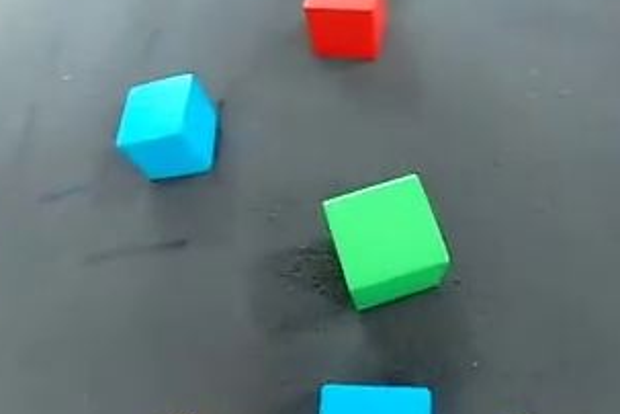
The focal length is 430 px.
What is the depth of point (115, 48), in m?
0.202
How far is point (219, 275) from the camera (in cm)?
15.7
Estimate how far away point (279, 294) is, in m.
0.153
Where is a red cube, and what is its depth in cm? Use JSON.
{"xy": [344, 5], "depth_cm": 15.3}
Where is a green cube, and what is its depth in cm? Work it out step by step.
Pixel: (385, 232)
Opposite edges: (338, 257), (437, 224)
Size in pixels = √((437 - 338)² + (257 - 224)²) = 104 px
Actual size ≈ 3.1 cm
Distance = focal length · actual size / size in pixels = 430 · 3.1 / 104 = 12.8 cm
